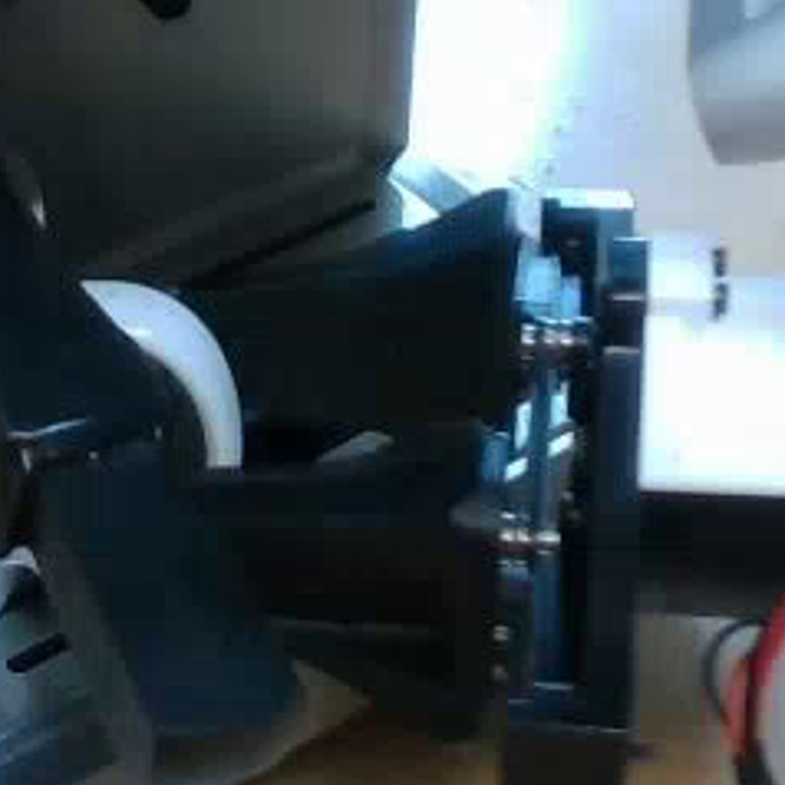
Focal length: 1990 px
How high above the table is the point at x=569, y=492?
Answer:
It's 144 millimeters up.
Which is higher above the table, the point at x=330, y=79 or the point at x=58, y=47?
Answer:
The point at x=58, y=47 is higher.
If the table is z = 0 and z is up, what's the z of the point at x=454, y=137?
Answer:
Its height is 0 millimeters.
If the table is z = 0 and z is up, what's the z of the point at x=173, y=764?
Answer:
Its height is 186 millimeters.
